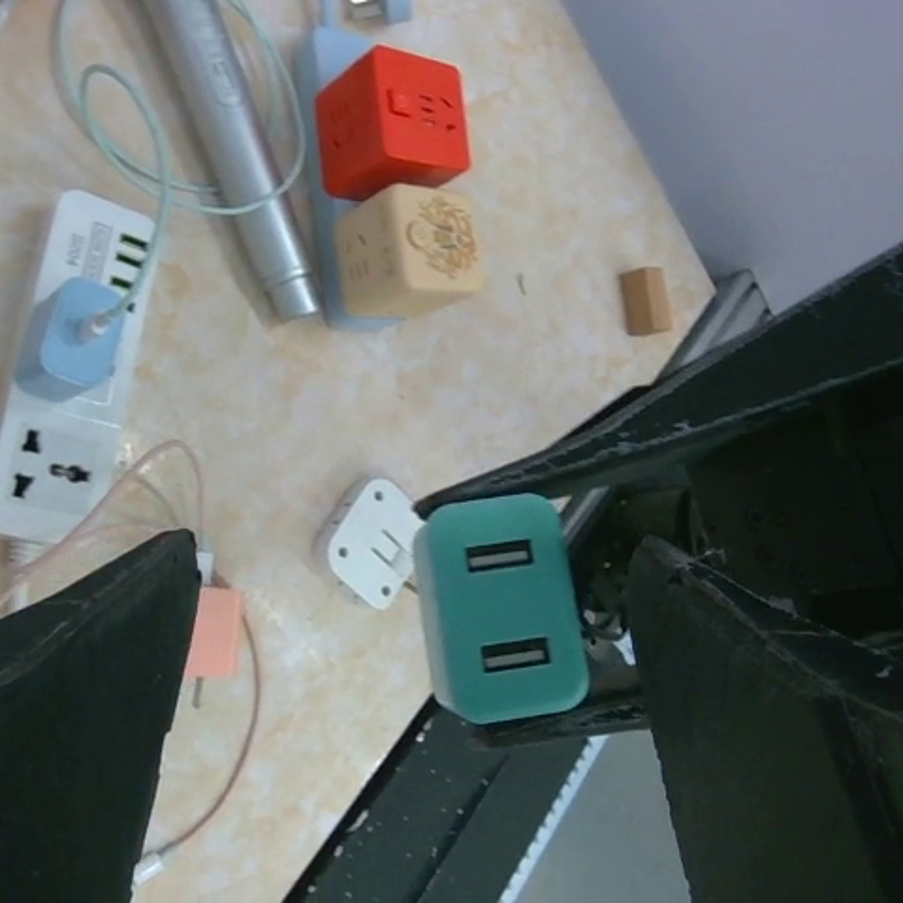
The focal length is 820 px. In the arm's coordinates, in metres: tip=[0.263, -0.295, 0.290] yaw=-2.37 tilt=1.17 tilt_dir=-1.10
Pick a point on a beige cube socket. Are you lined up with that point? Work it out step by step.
Beige cube socket: at (405, 239)
Going straight down, the gripper lands at: (53, 593)
Error right in the picture ≈ 0.133 m
Error up in the picture ≈ 0.175 m
Picture right, in the arm's axes = (cos(yaw), sin(yaw)) = (cos(-2.37), sin(-2.37)) = (-0.717, -0.697)
Picture up, in the arm's axes = (-sin(yaw), cos(yaw)) = (0.697, -0.717)
Move = error right × picture right + error up × picture up = 0.133 × (-0.717, -0.697) + 0.175 × (0.697, -0.717) = (0.027, -0.218) m
Target = tip + move = (0.263, -0.295) + (0.027, -0.218) = (0.290, -0.513) m
Length of the move = √(0.027² + (-0.218)²) = 0.220 m
Lined up (within 0.02 m)? 0.220 ≥ 0.02, so no
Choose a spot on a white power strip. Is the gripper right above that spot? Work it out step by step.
White power strip: at (49, 478)
Going straight down, the gripper lands at: (53, 593)
Error right in the picture ≈ -0.013 m
Error up in the picture ≈ 0.047 m
Picture right, in the arm's axes = (cos(yaw), sin(yaw)) = (cos(-2.37), sin(-2.37)) = (-0.717, -0.697)
Picture up, in the arm's axes = (-sin(yaw), cos(yaw)) = (0.697, -0.717)
Move = error right × picture right + error up × picture up = -0.013 × (-0.717, -0.697) + 0.047 × (0.697, -0.717) = (0.042, -0.025) m
Target = tip + move = (0.263, -0.295) + (0.042, -0.025) = (0.305, -0.320) m
Length of the move = √(0.042² + (-0.025)²) = 0.049 m
Lined up (within 0.02 m)? 0.049 ≥ 0.02, so no
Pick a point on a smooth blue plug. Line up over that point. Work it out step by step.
Smooth blue plug: at (66, 356)
Going straight down, the gripper lands at: (53, 593)
Error right in the picture ≈ -0.020 m
Error up in the picture ≈ 0.087 m
Picture right, in the arm's axes = (cos(yaw), sin(yaw)) = (cos(-2.37), sin(-2.37)) = (-0.717, -0.697)
Picture up, in the arm's axes = (-sin(yaw), cos(yaw)) = (0.697, -0.717)
Move = error right × picture right + error up × picture up = -0.020 × (-0.717, -0.697) + 0.087 × (0.697, -0.717) = (0.075, -0.048) m
Target = tip + move = (0.263, -0.295) + (0.075, -0.048) = (0.338, -0.343) m
Length of the move = √(0.075² + (-0.048)²) = 0.089 m
Already lined up (within 0.02 m)? 0.089 ≥ 0.02, so no
